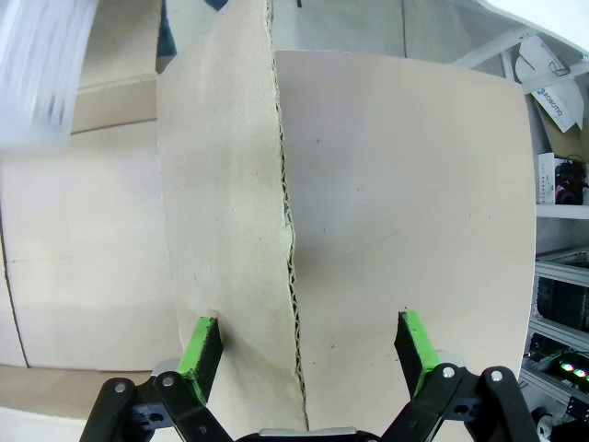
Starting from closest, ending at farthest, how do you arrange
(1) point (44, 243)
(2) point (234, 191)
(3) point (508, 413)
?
(3) point (508, 413), (2) point (234, 191), (1) point (44, 243)

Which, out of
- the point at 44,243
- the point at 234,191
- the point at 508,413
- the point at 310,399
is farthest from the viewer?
the point at 310,399

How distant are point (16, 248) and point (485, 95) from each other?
56.6 cm

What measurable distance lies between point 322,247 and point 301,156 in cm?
8.9

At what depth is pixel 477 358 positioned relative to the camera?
1.188ft

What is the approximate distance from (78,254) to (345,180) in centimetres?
27.3

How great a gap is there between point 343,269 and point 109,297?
0.233 metres

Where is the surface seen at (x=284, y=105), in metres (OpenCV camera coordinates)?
(-0.010, -0.118, 0.304)

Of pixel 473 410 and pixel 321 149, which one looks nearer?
pixel 473 410

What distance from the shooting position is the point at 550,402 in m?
1.439

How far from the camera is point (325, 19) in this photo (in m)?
1.039

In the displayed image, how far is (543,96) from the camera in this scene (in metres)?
1.158

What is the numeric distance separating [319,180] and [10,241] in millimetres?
337

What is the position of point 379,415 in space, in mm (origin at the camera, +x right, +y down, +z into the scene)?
(100, 221, 345)

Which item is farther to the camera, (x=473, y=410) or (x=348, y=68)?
(x=348, y=68)

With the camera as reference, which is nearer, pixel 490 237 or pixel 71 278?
pixel 71 278

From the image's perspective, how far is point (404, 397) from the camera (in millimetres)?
348

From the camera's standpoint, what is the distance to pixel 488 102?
1.122ft

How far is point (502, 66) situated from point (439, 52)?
1.167 feet

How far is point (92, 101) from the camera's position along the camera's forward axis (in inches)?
8.15

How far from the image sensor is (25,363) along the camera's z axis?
0.268 metres

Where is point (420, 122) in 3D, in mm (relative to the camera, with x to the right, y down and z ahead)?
(134, -113, 328)

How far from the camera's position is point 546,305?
1.180 m
